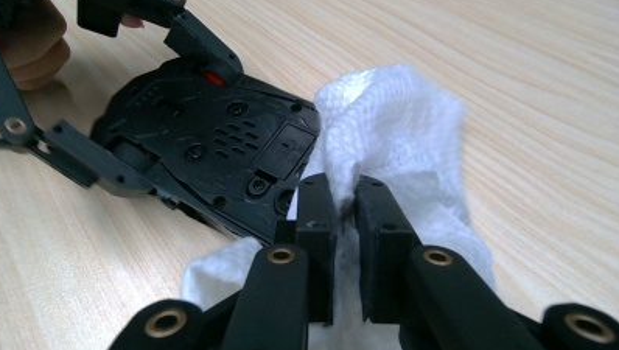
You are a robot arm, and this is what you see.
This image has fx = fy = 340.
The z-distance from the camera to the surface at (604,123) is 180 millimeters.
The distance of the surface at (260,321) from the white wipe seen at (397,123) is about 101 millimeters.
Between the surface at (367,296) and the surface at (447,178), the one more in the foreground is the surface at (367,296).
The white wipe seen at (397,123) appears at a camera distance of 133 millimeters.
Measured from the camera, the surface at (260,321) is 51 millimeters away.
From the look of it, the surface at (108,248) is 149 millimeters from the camera.
The surface at (392,179) lies at roughly 125 millimeters from the camera.
